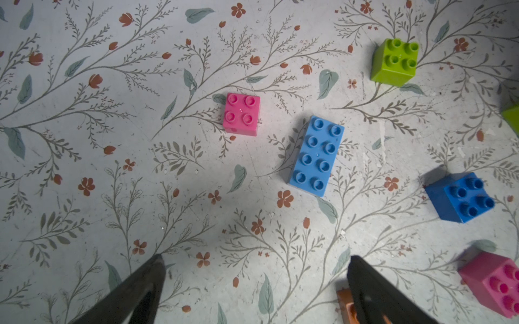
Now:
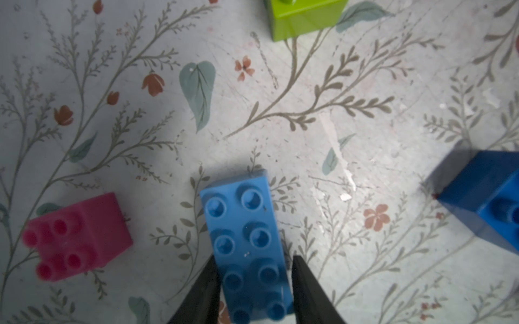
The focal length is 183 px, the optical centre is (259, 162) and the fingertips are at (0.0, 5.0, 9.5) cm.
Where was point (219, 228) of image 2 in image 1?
[312, 135]
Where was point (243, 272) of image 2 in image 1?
[313, 159]
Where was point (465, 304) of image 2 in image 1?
[424, 255]
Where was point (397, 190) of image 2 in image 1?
[406, 174]
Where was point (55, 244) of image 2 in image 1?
[243, 106]
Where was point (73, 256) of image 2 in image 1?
[249, 116]
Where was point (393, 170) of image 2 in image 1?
[407, 163]
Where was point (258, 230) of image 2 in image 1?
[331, 144]
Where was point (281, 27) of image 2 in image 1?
[379, 74]
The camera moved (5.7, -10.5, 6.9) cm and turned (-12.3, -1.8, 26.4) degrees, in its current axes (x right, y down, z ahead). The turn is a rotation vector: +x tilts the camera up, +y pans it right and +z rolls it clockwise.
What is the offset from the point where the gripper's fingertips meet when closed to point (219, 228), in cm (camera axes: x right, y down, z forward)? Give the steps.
Same point in image 1: (312, 135)
Lens distortion: small
Without the rotation = (312, 135) rotated by (12.3, 1.8, -26.4) degrees = (294, 69)
Parallax in y = 69 − 228 = -159 px
Pixels from centre = 69 − 162 = -93 px
Depth = (focal length × move down − pixels from centre × move ahead) / parallax = (183 × (-10.5) − (-93) × 6.9) / (-159) = (-1921.5 − (-641.7)) / (-159) = -1279.8 / (-159) = 8.0 cm
Right of the camera ≈ -1.8 cm
Down from the camera ≈ 2.7 cm
From the fingertips = (right, down, depth) − fingertips = (-1.8, 2.7, 8.0) − (0.0, 5.0, 9.5) = (-1.8, -2.3, -1.5) cm
Between the fingers? no
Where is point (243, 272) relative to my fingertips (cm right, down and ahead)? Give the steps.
Same point in image 1: (313, 159)
Lens distortion: small
Without the rotation = (313, 159) rotated by (12.3, 1.8, -26.4) degrees = (305, 93)
Parallax in y = 93 − 272 = -179 px
Pixels from centre = 93 − 162 = -69 px
Depth = (focal length × move down − pixels from centre × move ahead) / parallax = (183 × (-10.5) − (-69) × 6.9) / (-179) = (-1921.5 − (-476.1)) / (-179) = -1445.4 / (-179) = 8.1 cm
Right of the camera ≈ -0.7 cm
Down from the camera ≈ 4.5 cm
From the fingertips = (right, down, depth) − fingertips = (-0.7, 4.5, 8.1) − (0.0, 5.0, 9.5) = (-0.7, -0.5, -1.4) cm
Between the fingers? maybe
